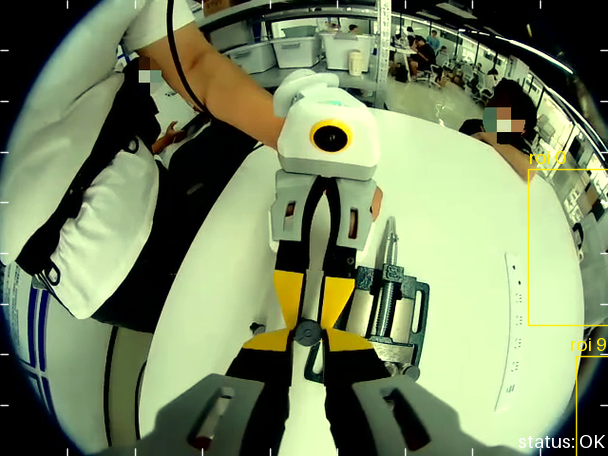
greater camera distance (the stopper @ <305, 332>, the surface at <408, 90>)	The surface at <408, 90>
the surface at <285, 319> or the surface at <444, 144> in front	The surface at <285, 319>
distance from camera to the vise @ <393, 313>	20.3 cm
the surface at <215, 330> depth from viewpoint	22.9 cm
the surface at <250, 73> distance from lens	102.8 cm
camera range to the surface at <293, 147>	13.2 cm
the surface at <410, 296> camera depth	21.3 cm
